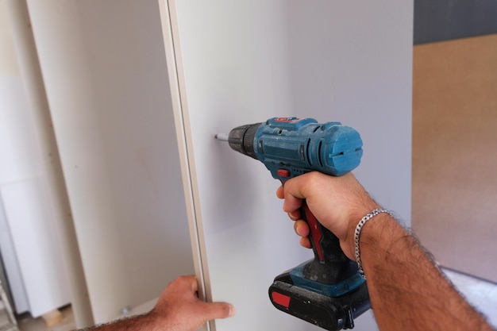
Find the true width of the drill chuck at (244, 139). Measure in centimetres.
3.5
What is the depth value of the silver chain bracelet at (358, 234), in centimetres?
48.2
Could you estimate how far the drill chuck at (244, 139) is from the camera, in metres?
0.544
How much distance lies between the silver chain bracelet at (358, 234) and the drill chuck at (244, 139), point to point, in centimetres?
16.8
